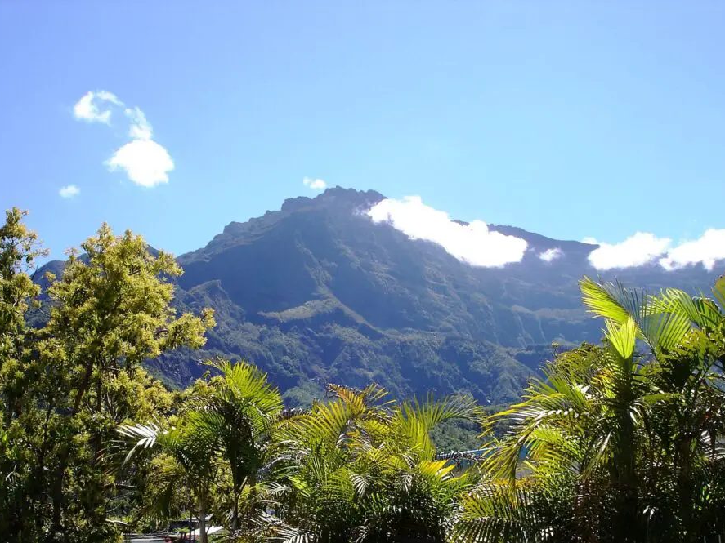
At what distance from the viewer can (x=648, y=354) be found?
182 inches

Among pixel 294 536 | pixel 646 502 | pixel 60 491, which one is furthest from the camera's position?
pixel 60 491

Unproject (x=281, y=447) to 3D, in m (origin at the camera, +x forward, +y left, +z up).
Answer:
(6.26, 0.79, -1.72)

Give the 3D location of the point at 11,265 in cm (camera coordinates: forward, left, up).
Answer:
(1231, 685, 11)

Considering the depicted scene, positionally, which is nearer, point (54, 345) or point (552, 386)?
point (552, 386)

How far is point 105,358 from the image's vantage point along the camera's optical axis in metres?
12.2

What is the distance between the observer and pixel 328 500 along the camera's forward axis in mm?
5501

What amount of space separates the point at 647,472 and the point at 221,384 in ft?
12.9

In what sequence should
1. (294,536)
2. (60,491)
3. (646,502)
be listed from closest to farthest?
1. (646,502)
2. (294,536)
3. (60,491)

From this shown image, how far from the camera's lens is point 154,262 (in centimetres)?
1331

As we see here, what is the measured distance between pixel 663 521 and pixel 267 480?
12.2 feet

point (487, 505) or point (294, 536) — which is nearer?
point (487, 505)

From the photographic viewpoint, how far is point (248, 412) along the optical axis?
20.3 ft

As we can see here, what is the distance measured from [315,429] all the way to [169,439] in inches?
55.0

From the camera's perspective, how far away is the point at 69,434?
403 inches

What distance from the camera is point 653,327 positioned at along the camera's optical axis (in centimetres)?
465

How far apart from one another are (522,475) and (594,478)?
1249 mm

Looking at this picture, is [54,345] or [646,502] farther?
[54,345]

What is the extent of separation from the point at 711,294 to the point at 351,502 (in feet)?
11.1

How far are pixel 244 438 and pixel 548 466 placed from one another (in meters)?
2.82

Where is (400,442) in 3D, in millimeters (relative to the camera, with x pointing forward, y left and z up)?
(6131, -357, -1640)

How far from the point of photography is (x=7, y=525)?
995cm

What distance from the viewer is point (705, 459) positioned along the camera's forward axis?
455 centimetres
